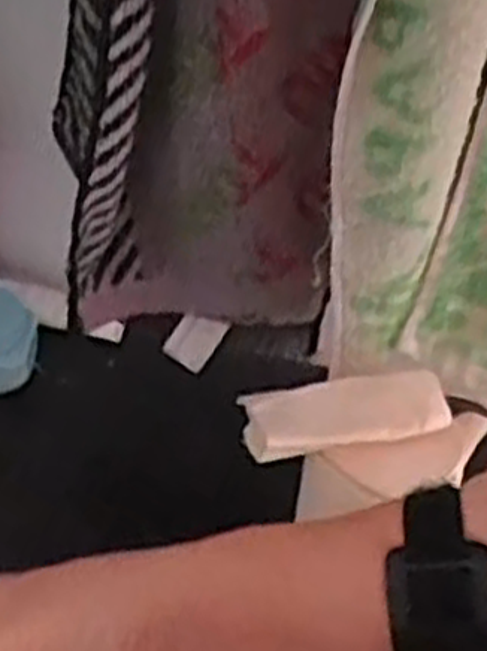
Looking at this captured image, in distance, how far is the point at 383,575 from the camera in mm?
371

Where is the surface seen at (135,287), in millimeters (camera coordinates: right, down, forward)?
(-69, -24, 709)

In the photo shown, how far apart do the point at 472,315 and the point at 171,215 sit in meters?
0.187

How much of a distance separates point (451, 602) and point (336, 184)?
28.9 cm

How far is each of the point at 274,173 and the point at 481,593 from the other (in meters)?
0.328

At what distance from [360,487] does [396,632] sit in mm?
227

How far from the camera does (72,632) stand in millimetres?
375

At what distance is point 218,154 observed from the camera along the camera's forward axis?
2.050 ft

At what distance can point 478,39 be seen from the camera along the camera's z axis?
0.535m

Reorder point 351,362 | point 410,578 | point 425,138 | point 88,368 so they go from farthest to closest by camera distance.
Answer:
point 88,368
point 351,362
point 425,138
point 410,578

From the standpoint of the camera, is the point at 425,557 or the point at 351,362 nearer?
the point at 425,557

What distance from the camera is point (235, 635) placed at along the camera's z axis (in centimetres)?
37.4

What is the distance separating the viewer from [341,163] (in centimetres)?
59.1

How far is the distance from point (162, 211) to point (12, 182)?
233 mm

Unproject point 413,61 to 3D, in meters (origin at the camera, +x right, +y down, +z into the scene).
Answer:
(0.081, -0.126, 0.539)

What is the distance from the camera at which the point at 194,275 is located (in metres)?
0.688

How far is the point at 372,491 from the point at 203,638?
0.761 ft

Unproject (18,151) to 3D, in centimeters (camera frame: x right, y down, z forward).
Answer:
(-16.8, -12.9, 83.9)

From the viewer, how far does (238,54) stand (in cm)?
58.0

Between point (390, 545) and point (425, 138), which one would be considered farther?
point (425, 138)

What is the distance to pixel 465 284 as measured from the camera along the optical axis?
2.046 feet

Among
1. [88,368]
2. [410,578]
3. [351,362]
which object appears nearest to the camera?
[410,578]

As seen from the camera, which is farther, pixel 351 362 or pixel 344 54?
pixel 351 362
